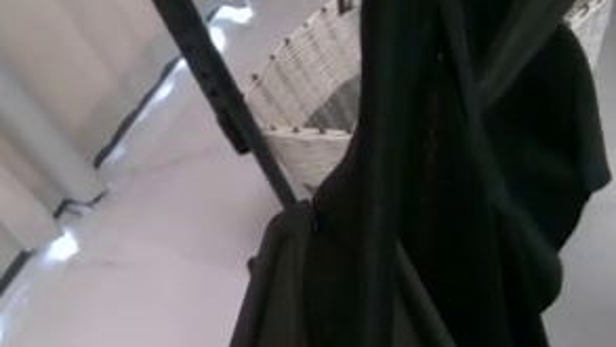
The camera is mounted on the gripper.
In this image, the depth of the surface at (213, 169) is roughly 1.59 m.
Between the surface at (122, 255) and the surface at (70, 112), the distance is 0.38 m.
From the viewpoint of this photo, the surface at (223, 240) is 1.44 m away.
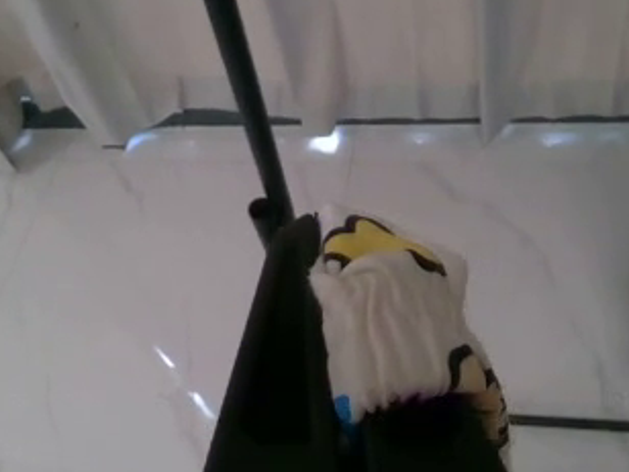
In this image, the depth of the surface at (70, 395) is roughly 1.38 m.
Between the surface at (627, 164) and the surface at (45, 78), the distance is 1.43 m.
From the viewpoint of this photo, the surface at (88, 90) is 1.59 m away.
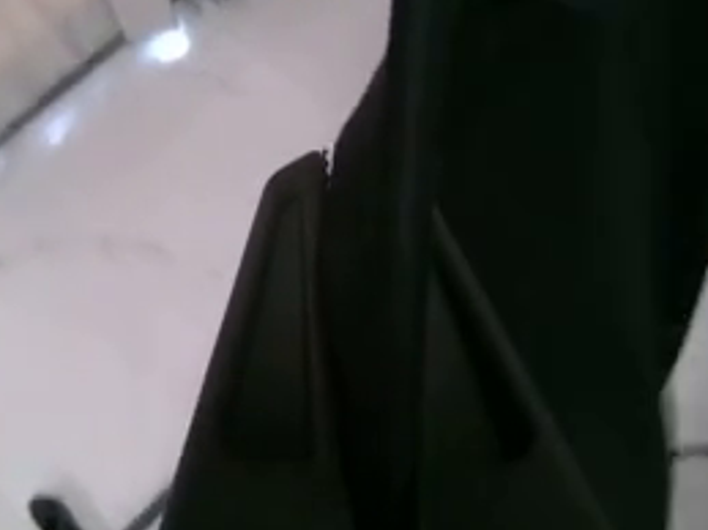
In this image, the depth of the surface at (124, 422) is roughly 1.21 m.
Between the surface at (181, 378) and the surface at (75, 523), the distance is 0.23 m.
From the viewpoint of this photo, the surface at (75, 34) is 1.51 m away.
